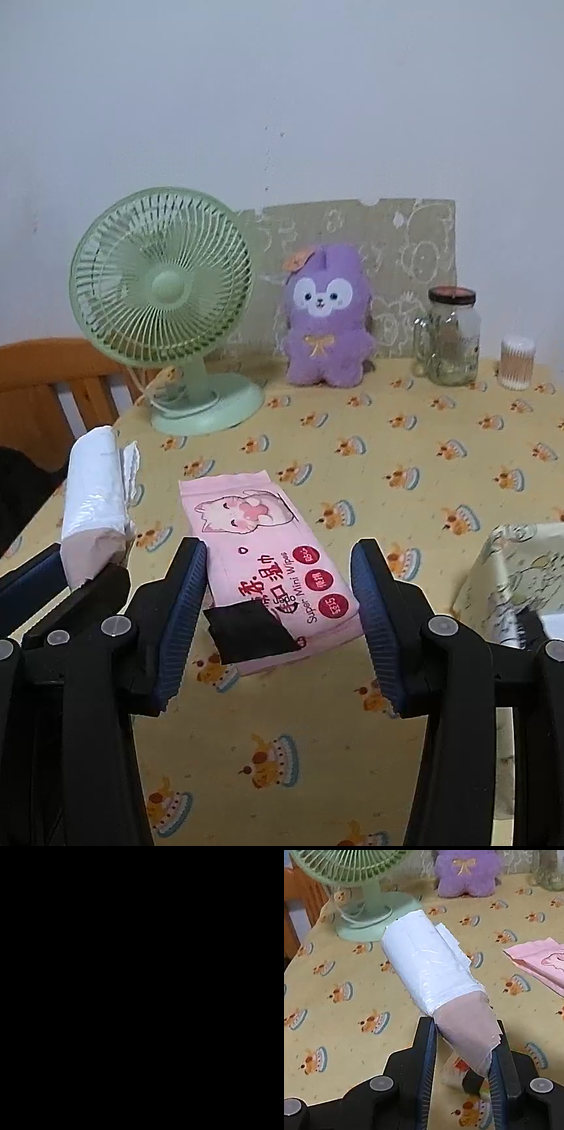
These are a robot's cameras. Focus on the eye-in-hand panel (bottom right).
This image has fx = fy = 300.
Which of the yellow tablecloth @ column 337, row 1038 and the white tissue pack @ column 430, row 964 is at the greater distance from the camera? The yellow tablecloth is further away.
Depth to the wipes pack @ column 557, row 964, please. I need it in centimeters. I'd estimate 13.0cm.
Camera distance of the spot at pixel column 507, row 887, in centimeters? Looks like 59.9cm.
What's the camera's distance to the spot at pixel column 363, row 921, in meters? The camera is 0.514m from the spot at pixel column 363, row 921.
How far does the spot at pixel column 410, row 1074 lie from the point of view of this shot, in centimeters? Its depth is about 8.9cm.
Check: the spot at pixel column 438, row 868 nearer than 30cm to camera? no
